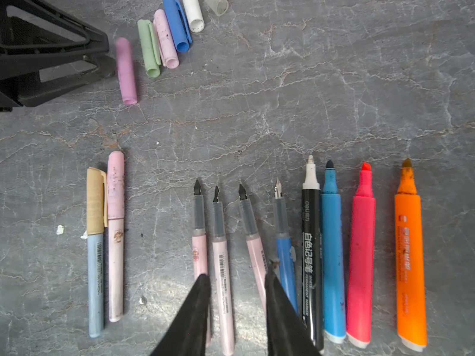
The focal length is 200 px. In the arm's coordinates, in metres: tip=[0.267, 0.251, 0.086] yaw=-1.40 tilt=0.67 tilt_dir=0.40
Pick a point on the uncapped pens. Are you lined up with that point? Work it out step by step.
Uncapped pens: at (331, 246)
Where the gripper would land if it went straight down: (248, 257)
Error right in the image ≈ 0.062 m
Error up in the image ≈ 0.011 m
Image right, in the arm's axes = (cos(yaw), sin(yaw)) = (cos(-1.40), sin(-1.40)) = (0.170, -0.985)
Image up, in the arm's axes = (-sin(yaw), cos(yaw)) = (0.985, 0.170)
Move = error right · image right + error up · image up = 0.062 · (0.170, -0.985) + 0.011 · (0.985, 0.170) = (0.021, -0.059) m
Target = tip + move = (0.267, 0.251) + (0.021, -0.059) = (0.288, 0.192) m
Distance to move = √(0.021² + (-0.059)²) = 0.063 m
Lined up (within 0.02 m)? 0.063 ≥ 0.02, so no
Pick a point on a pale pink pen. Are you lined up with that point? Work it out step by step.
Pale pink pen: at (222, 271)
Where the gripper would land if it went straight down: (248, 257)
Error right in the image ≈ -0.020 m
Error up in the image ≈ -0.010 m
Image right, in the arm's axes = (cos(yaw), sin(yaw)) = (cos(-1.40), sin(-1.40)) = (0.170, -0.985)
Image up, in the arm's axes = (-sin(yaw), cos(yaw)) = (0.985, 0.170)
Move = error right · image right + error up · image up = -0.020 · (0.170, -0.985) + (-0.010) · (0.985, 0.170) = (-0.013, 0.018) m
Target = tip + move = (0.267, 0.251) + (-0.013, 0.018) = (0.254, 0.269) m
Distance to move = √((-0.013)² + 0.018²) = 0.022 m
Lined up (within 0.02 m)? 0.022 ≥ 0.02, so no
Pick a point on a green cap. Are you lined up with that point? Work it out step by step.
Green cap: at (148, 49)
Where the gripper would land if it went straight down: (248, 257)
Error right in the image ≈ -0.096 m
Error up in the image ≈ 0.179 m
Image right, in the arm's axes = (cos(yaw), sin(yaw)) = (cos(-1.40), sin(-1.40)) = (0.170, -0.985)
Image up, in the arm's axes = (-sin(yaw), cos(yaw)) = (0.985, 0.170)
Move = error right · image right + error up · image up = -0.096 · (0.170, -0.985) + 0.179 · (0.985, 0.170) = (0.160, 0.125) m
Target = tip + move = (0.267, 0.251) + (0.160, 0.125) = (0.427, 0.376) m
Distance to move = √(0.160² + 0.125²) = 0.203 m
Lined up (within 0.02 m)? 0.203 ≥ 0.02, so no
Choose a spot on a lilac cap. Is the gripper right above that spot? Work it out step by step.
Lilac cap: at (126, 70)
Where the gripper would land if it went straight down: (248, 257)
Error right in the image ≈ -0.120 m
Error up in the image ≈ 0.162 m
Image right, in the arm's axes = (cos(yaw), sin(yaw)) = (cos(-1.40), sin(-1.40)) = (0.170, -0.985)
Image up, in the arm's axes = (-sin(yaw), cos(yaw)) = (0.985, 0.170)
Move = error right · image right + error up · image up = -0.120 · (0.170, -0.985) + 0.162 · (0.985, 0.170) = (0.139, 0.146) m
Target = tip + move = (0.267, 0.251) + (0.139, 0.146) = (0.406, 0.397) m
Distance to move = √(0.139² + 0.146²) = 0.202 m
Lined up (within 0.02 m)? 0.202 ≥ 0.02, so no
